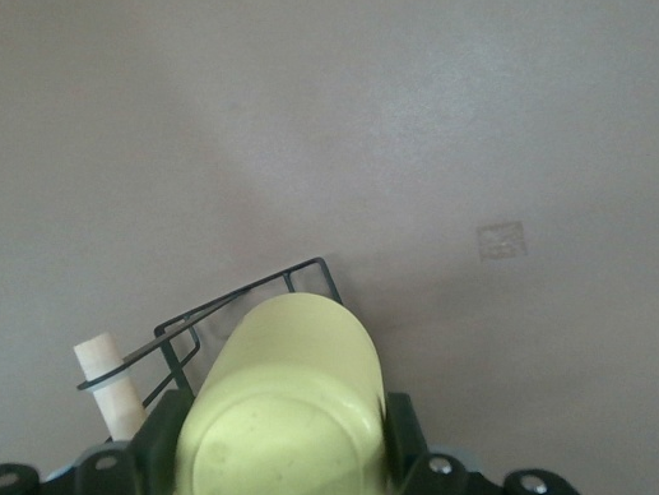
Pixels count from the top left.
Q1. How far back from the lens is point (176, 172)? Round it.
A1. approx. 14 inches

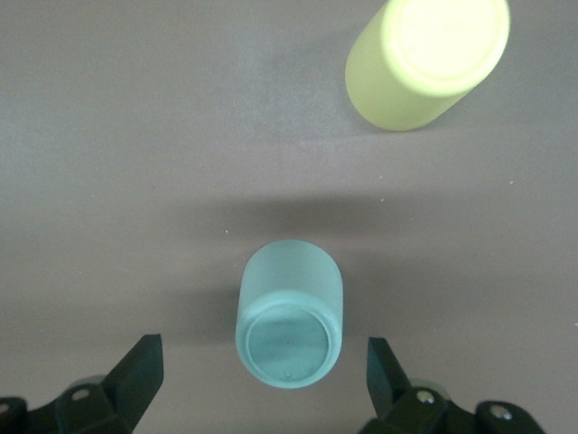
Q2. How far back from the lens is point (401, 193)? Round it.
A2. approx. 10 inches

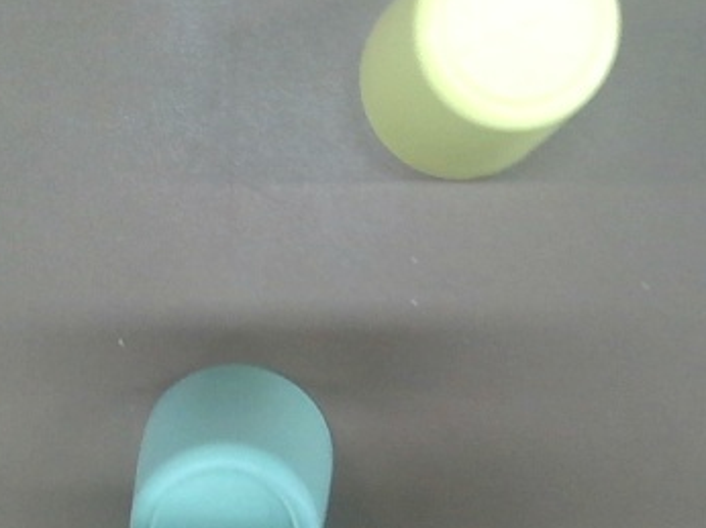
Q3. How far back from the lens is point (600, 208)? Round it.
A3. approx. 12 inches

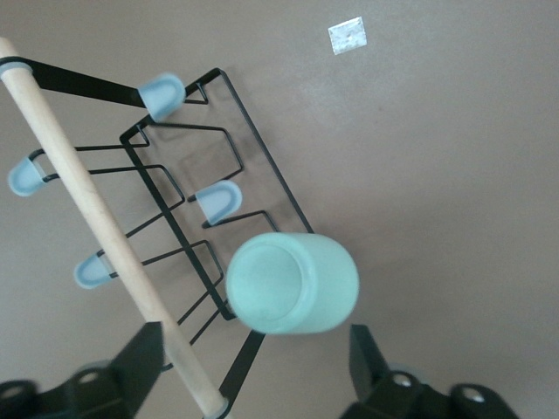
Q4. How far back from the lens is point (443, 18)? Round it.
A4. approx. 11 inches

